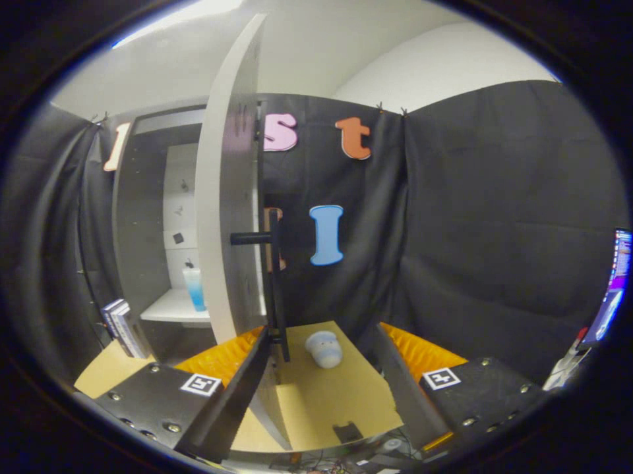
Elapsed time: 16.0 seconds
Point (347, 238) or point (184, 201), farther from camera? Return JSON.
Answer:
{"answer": "point (347, 238)"}
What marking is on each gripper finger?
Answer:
A black-and-white square marker
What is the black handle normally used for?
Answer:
It is used to pull the door open or closed.
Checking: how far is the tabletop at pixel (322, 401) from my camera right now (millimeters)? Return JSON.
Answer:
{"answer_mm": 458}
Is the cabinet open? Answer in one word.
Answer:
Yes
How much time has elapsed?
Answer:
16.0 seconds
